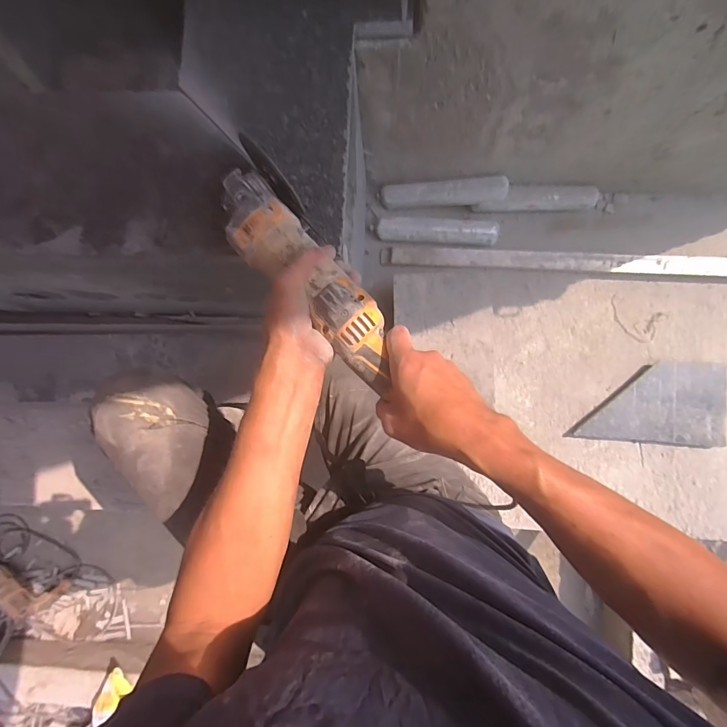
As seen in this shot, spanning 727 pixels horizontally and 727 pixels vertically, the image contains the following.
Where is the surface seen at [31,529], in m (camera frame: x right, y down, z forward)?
(-1.490, 0.743, 1.755)

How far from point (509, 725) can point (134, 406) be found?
427mm

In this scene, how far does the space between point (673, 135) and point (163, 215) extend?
0.866 metres

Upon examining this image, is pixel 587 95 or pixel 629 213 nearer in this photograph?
pixel 587 95

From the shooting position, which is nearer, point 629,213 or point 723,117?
point 723,117

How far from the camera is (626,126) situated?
2.219 feet

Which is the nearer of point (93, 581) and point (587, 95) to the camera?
point (587, 95)

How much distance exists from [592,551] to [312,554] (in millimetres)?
256

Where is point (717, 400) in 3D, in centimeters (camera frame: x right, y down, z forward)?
(75.8, 7.8, 83.8)

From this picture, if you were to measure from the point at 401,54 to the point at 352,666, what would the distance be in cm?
68.0

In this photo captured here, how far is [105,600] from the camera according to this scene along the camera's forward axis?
67.98 inches

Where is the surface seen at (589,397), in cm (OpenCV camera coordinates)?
(49.9, 7.6, 86.3)

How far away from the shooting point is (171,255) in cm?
51.5

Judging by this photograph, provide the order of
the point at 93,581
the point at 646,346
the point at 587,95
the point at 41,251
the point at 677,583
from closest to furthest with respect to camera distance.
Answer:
the point at 677,583
the point at 41,251
the point at 587,95
the point at 646,346
the point at 93,581

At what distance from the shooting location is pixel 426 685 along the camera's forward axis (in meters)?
0.200

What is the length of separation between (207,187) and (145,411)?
0.280 m

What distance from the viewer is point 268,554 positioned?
339 millimetres

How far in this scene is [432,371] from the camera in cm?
35.4

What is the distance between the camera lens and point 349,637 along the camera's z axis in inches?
10.10

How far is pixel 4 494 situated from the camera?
950mm

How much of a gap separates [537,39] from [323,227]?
1.240 feet

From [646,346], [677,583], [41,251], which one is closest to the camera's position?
[677,583]

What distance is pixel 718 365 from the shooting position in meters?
0.839
